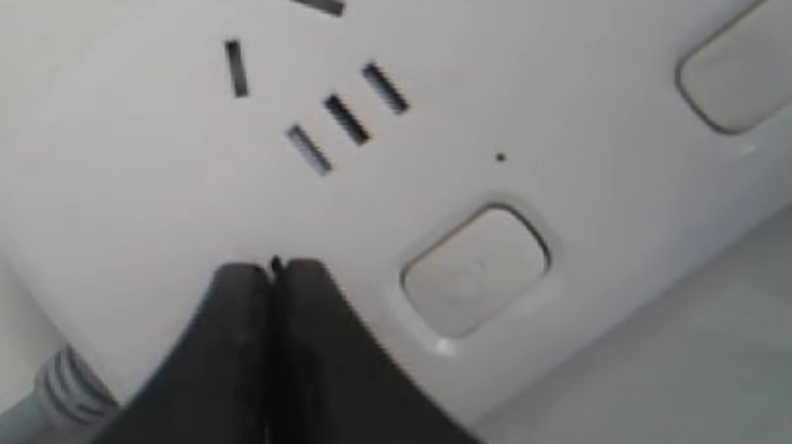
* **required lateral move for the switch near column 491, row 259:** right
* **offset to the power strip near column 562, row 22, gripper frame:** 3 cm to the right, 4 cm up, 1 cm forward
